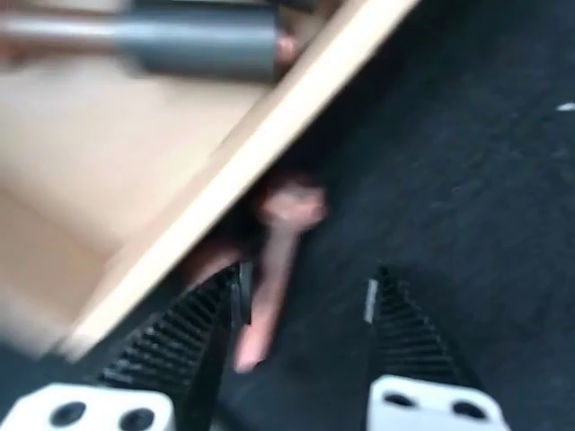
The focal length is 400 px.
The camera is separated from the copper bolt at (x=277, y=256) by 131 mm.
In terms of distance to the camera, between the spot at (x=455, y=283) and the spot at (x=190, y=353) the larger belongs to the spot at (x=455, y=283).
The range from the camera to the spot at (x=305, y=361) is 157 mm.
When the spot at (x=210, y=86) and the spot at (x=154, y=407) are compared by distance to the camera, the closer is the spot at (x=154, y=407).
Along the camera's viewing axis, the spot at (x=330, y=356) is 156 mm out.
From the viewpoint of this photo, the spot at (x=540, y=365) is 161 mm away.
Going straight from the spot at (x=540, y=365) to the copper bolt at (x=277, y=256) covers 118 mm.
